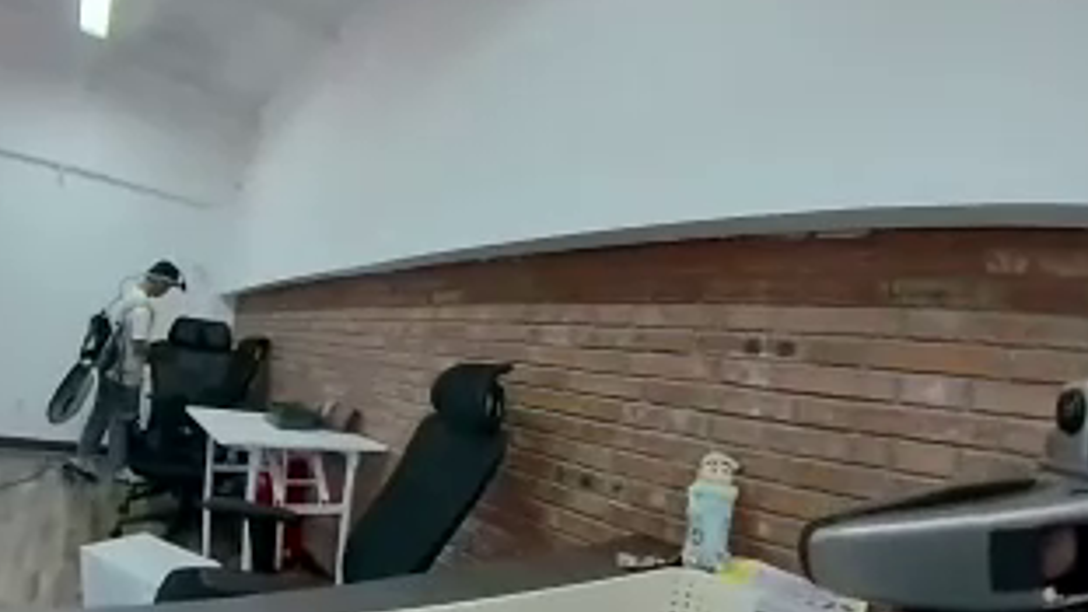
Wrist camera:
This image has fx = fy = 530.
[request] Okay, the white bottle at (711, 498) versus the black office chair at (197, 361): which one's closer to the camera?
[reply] The white bottle at (711, 498) and the black office chair at (197, 361) differ in depth, and the closer of them is the white bottle.
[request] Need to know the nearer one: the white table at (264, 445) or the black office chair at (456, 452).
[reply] Checking the white table at (264, 445) against the black office chair at (456, 452), the one with less depth is the black office chair.
